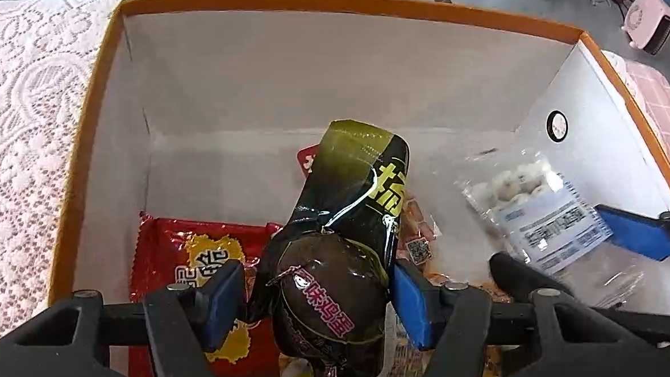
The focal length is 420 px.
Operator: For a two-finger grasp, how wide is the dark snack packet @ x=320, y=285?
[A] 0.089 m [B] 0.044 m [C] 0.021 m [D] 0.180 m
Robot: B
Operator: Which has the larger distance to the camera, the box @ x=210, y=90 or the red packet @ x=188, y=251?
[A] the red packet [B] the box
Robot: B
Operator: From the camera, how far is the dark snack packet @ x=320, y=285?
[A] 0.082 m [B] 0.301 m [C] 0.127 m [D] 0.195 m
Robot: C
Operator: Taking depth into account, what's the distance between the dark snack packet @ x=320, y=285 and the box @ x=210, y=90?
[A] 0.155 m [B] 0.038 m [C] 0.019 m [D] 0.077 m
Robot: A
